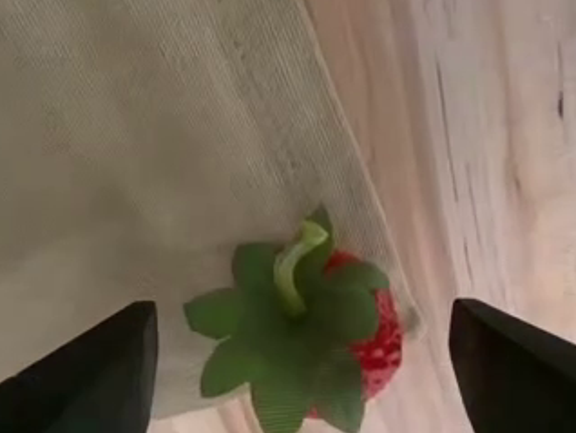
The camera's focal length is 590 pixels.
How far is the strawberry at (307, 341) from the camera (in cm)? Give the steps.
True span ~ 3.8 cm
Endpoints: (233, 274), (370, 398)
Span in the image = sqrt((370 - 233)**2 + (398 - 274)**2) = 185 px
Depth = focal length * true span / span in the image = 590 * 3.8 / 185 = 12.1 cm
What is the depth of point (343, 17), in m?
0.102
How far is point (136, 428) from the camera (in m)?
0.093
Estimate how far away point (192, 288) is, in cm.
13.1
